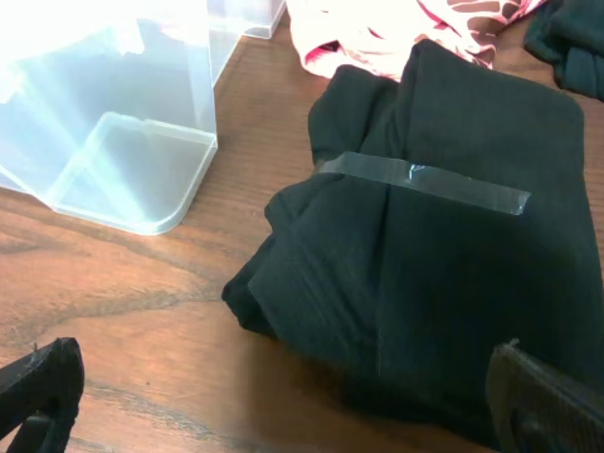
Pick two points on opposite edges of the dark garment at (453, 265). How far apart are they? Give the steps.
Actual size ≈ 16.8 cm
Edges: (382, 413), (541, 87)
Size in the image = √((541 - 382)² + (413 - 87)²) = 363 px
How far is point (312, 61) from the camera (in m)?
0.263
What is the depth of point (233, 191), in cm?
22.5
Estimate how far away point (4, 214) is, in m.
0.222
